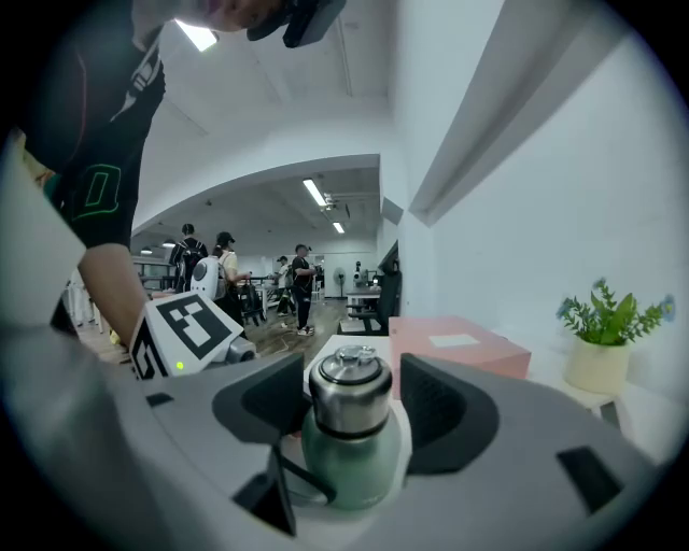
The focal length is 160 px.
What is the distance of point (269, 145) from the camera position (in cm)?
148.2

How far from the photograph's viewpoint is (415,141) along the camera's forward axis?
79.7cm

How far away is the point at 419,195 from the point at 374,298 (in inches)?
58.54

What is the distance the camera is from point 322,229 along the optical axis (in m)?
4.77

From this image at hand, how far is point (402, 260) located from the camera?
54.22 inches

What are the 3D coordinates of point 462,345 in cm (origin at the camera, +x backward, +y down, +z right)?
(-24.6, 12.9, 20.4)

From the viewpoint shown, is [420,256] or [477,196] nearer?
[477,196]

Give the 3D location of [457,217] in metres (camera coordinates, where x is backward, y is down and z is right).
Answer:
(-0.742, -0.302, 0.567)

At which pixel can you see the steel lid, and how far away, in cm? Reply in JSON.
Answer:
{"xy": [350, 393], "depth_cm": 8.2}

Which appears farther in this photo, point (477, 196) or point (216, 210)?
point (216, 210)

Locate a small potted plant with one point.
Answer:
(605, 334)

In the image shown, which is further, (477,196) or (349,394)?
(477,196)

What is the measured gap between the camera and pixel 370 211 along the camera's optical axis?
457.7cm

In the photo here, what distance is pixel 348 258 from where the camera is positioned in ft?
15.54

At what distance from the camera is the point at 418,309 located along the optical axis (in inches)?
45.03

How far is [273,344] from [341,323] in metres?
1.30

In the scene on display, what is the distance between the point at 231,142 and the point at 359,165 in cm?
183.0

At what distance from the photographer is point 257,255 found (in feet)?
14.58

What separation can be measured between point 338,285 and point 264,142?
3.81 metres
